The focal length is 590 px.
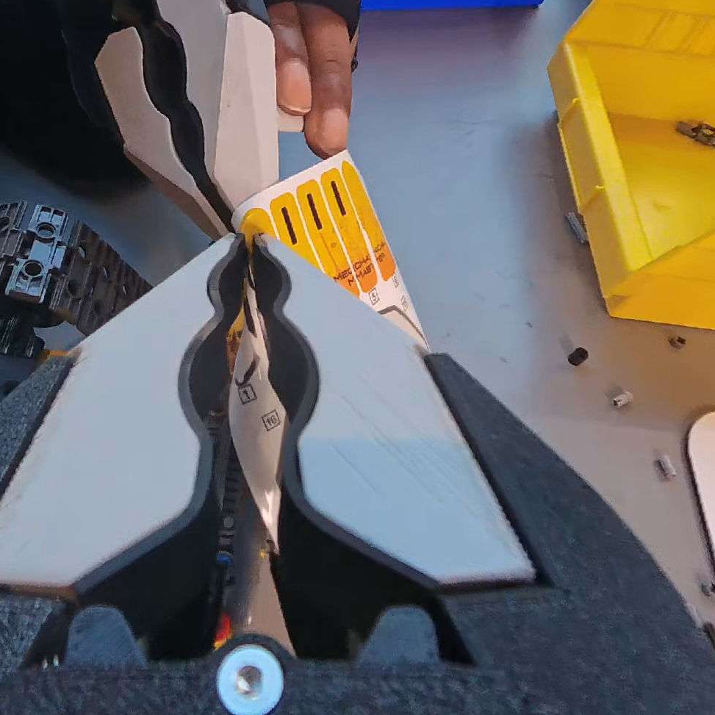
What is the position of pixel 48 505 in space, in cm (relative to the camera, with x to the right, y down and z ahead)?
(-3.7, 1.8, 6.8)

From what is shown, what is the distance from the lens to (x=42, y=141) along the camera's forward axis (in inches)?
13.07

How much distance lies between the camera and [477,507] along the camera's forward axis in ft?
0.254

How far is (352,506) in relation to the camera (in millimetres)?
74

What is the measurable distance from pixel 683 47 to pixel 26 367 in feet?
1.507

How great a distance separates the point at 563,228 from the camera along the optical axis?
1.319 ft

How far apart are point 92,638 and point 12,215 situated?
16.5cm

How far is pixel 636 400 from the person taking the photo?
352mm

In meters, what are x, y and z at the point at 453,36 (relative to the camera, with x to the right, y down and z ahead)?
(0.075, -0.265, 0.482)

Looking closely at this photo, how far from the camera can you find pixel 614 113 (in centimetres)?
46.5

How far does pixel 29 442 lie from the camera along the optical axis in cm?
7.4

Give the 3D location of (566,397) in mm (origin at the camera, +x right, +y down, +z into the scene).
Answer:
(106, 19, 343)

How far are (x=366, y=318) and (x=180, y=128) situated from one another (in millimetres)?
101

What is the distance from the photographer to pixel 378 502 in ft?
0.248

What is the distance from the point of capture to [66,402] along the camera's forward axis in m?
0.081
